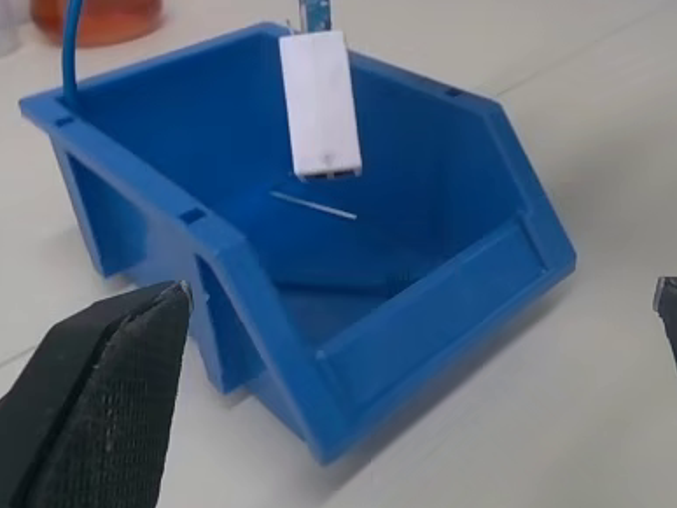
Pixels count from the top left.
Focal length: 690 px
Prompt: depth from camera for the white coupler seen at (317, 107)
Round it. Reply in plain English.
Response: The white coupler seen at (317, 107) sits 17 cm from the camera.

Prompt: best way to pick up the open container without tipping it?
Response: Grip opposite side walls, keep level

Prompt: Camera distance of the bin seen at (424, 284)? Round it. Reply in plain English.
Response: In camera coordinates, the bin seen at (424, 284) has a depth of 21 cm.

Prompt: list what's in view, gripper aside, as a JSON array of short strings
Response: ["blue plastic bin", "white rectangular connector", "blue cable", "thin white stick", "reddish-orange object in the background"]

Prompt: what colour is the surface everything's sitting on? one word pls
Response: White

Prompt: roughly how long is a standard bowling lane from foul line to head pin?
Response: It's about 18.3 metres (60 feet) from the foul line to the head pin.

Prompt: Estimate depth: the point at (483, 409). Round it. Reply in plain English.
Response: The distance from the camera to the point at (483, 409) is 23 cm.

